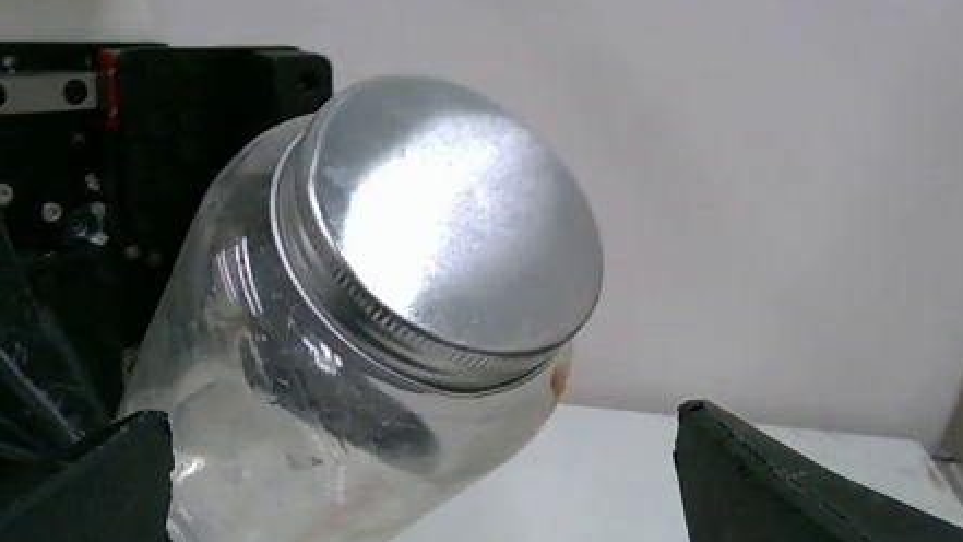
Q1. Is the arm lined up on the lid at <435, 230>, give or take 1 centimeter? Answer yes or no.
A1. no

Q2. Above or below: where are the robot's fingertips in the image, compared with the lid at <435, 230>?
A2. below

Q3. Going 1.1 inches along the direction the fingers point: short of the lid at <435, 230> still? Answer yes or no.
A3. no

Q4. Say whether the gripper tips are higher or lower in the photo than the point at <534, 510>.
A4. higher

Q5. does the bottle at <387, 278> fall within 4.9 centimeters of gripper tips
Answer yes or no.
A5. yes

